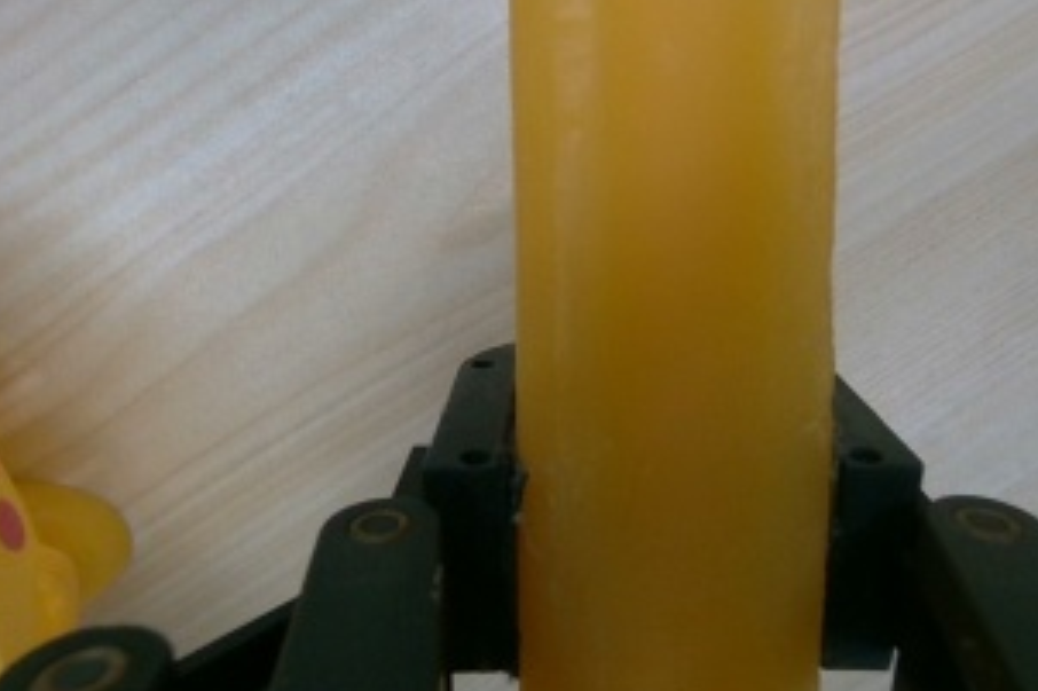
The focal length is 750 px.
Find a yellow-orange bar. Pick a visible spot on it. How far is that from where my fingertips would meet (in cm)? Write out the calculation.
Where the fingertips would meet: at (641, 400), depth ≈ 11.4 cm
Yellow-orange bar: at (671, 29), depth ≈ 6.5 cm
Forward = object depth - fingertip depth = 6.5 - 11.4 = -4.9 cm
Right of the fingertips ≈ -0.1 cm
Down from the fingertips ≈ -3.5 cm
Total distance = √(forward² + right² + down²) = √((-4.9)² + (-0.1)² + (-3.5)²) = 6.0 cm
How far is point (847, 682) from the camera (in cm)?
20.8
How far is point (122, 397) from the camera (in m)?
0.171
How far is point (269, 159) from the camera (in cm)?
16.5
